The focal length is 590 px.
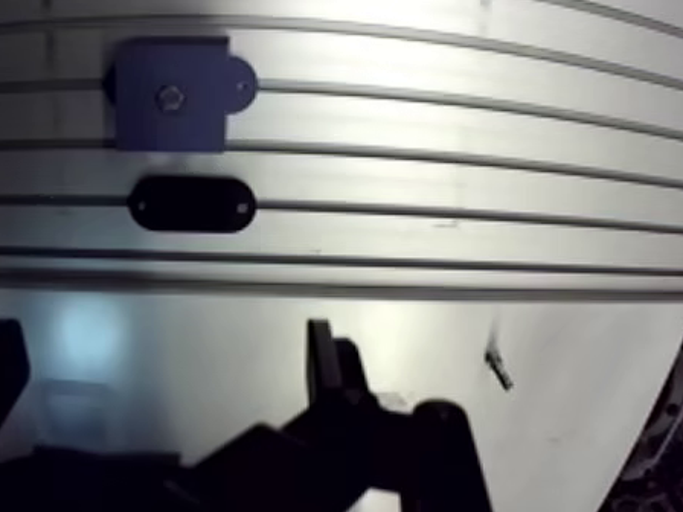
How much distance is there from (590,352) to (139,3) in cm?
55.2

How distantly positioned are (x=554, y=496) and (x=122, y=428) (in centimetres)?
55.0

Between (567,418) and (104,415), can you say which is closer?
(104,415)

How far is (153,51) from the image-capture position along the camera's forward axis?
351 mm

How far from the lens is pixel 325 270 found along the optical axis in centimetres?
51.8

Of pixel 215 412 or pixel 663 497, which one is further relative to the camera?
pixel 663 497

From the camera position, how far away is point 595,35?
45.4cm

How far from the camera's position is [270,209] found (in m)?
0.49

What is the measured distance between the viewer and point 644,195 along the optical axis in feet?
1.74

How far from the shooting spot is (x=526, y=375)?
0.59m

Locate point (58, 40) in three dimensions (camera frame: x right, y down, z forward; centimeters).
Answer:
(-21.6, -17.2, 39.6)

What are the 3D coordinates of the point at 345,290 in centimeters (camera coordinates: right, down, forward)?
(0.3, 3.1, 52.8)

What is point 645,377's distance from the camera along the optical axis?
623 mm

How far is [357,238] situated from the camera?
0.51 meters

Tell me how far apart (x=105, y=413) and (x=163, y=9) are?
1.281ft

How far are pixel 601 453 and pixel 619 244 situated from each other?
0.962 ft

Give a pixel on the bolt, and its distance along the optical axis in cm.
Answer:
(497, 369), 55.1 cm

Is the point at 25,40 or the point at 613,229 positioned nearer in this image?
the point at 25,40
